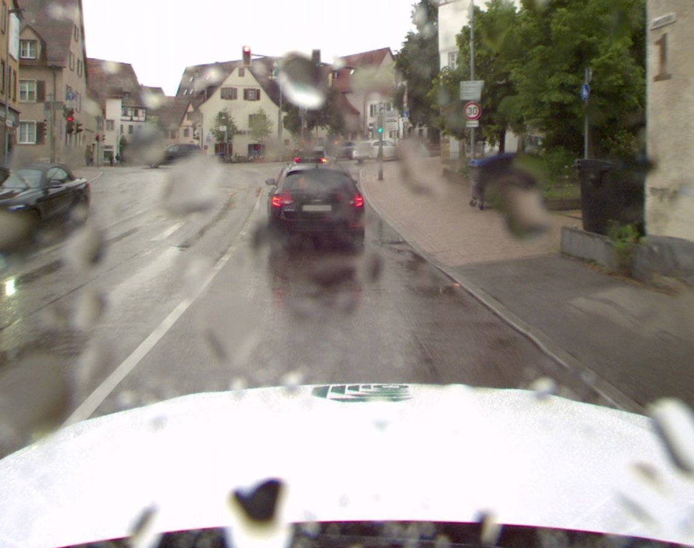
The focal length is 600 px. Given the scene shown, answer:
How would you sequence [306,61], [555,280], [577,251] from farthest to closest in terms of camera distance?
[306,61] > [577,251] > [555,280]

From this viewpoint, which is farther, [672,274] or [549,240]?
[549,240]

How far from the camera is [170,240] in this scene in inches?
447

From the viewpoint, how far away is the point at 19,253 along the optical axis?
1086 cm

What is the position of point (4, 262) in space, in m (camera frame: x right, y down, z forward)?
(-5.20, -0.22, 9.24)

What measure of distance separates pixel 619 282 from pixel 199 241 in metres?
7.24

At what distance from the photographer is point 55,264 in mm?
9258

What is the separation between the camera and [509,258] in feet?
29.0

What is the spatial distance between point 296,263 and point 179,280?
183 centimetres

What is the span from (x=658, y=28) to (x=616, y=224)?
7.93 ft

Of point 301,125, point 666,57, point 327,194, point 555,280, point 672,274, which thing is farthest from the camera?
point 301,125

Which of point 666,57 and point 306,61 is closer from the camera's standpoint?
point 666,57

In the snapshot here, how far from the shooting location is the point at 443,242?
1086 cm

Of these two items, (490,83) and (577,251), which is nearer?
(577,251)

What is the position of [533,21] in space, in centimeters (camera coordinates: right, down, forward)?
(520, -691, 1554)

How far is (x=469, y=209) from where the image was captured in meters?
15.9

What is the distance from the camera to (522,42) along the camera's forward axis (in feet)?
53.8

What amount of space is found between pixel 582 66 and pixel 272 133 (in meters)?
53.4

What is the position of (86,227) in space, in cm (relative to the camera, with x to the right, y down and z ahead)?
(-563, -104, 1299)

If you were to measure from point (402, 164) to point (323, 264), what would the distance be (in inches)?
1025

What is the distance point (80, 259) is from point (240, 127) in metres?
57.9

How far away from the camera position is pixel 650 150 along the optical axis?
660 cm

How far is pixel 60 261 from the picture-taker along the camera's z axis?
9.39m
